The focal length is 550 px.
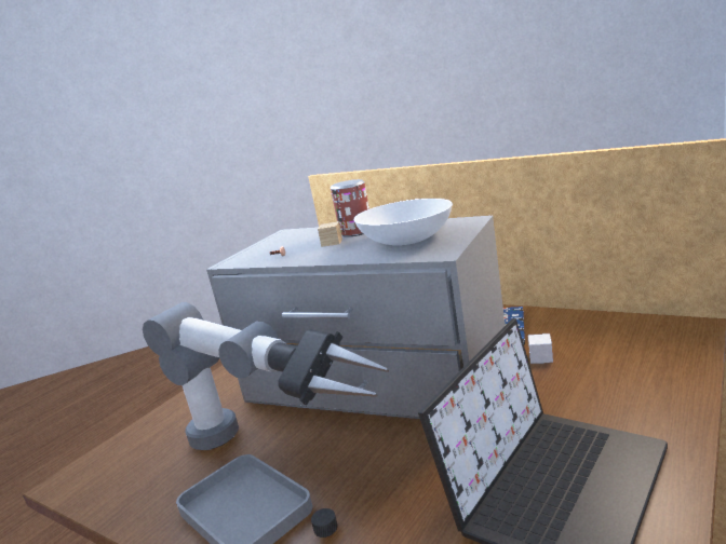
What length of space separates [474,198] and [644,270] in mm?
441

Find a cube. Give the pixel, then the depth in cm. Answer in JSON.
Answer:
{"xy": [540, 349], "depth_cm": 113.8}

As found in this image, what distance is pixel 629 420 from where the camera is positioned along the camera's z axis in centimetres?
92.1

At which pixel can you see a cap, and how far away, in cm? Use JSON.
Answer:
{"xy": [324, 522], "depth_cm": 80.3}

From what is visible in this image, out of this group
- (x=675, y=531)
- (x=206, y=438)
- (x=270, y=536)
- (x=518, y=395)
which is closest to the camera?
(x=675, y=531)

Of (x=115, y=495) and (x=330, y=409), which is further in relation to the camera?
(x=330, y=409)

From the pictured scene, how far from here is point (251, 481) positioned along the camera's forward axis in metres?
0.95

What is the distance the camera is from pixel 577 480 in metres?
0.80

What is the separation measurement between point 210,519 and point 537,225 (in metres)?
0.97

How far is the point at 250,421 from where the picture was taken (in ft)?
3.77

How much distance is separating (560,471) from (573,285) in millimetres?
646

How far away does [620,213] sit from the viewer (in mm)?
1240

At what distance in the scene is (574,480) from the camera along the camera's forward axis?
0.80m

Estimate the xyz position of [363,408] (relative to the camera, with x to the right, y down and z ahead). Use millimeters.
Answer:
(2, 267, 1075)

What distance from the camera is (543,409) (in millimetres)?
995

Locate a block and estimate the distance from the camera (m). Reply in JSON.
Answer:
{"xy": [330, 234], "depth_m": 1.128}

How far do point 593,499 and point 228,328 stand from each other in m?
0.67

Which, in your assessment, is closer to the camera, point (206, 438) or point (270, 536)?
point (270, 536)

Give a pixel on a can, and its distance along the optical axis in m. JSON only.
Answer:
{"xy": [349, 205], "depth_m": 1.148}

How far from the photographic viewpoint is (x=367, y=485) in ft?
2.93

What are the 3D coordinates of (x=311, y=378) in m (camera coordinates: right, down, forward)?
(-0.083, 0.174, 0.898)
